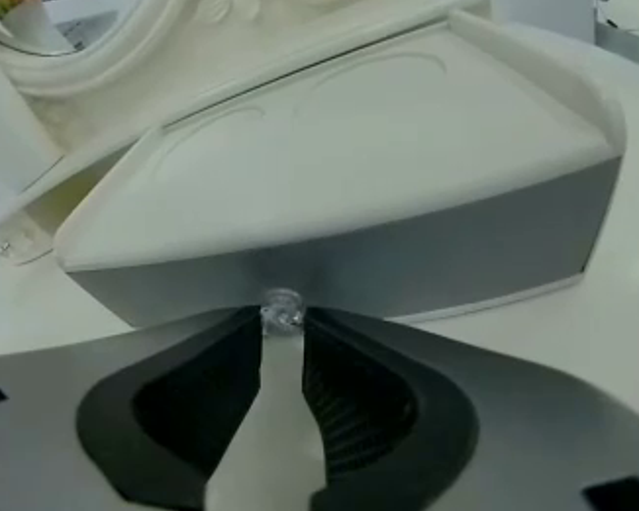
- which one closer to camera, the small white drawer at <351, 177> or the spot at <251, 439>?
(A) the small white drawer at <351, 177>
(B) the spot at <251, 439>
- (A) the small white drawer at <351, 177>
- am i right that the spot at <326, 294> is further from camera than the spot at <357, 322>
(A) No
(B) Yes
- (B) Yes
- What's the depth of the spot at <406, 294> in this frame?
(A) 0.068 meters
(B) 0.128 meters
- (B) 0.128 meters
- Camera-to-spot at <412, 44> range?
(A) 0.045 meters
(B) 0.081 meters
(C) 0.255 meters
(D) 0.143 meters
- (D) 0.143 meters
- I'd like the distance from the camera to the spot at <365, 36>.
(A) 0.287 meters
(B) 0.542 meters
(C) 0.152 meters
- (C) 0.152 meters
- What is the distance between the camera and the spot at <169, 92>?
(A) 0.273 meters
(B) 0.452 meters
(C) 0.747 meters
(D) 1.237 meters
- (A) 0.273 meters
